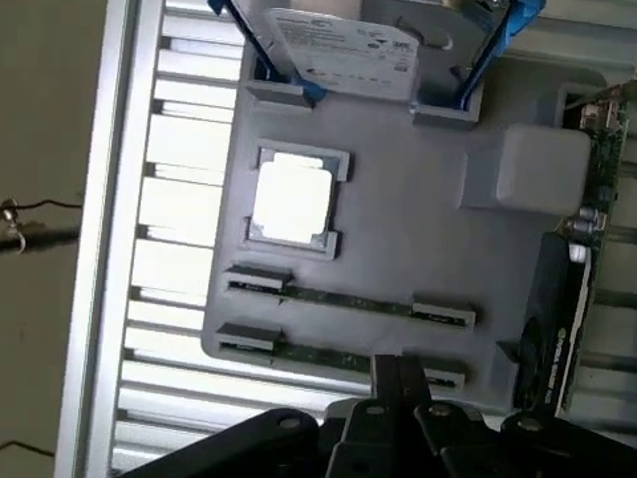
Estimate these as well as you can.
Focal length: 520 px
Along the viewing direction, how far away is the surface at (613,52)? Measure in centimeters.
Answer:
Depth: 29.8 cm.
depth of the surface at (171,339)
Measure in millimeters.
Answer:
Approximately 342 mm.
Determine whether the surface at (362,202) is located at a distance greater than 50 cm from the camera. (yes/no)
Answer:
no
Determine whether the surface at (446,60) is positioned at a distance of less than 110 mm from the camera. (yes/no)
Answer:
no
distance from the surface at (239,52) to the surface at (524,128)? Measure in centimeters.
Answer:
Roughly 21.1 cm in a straight line.
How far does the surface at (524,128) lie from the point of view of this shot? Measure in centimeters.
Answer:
Somewhere near 16.6 cm.
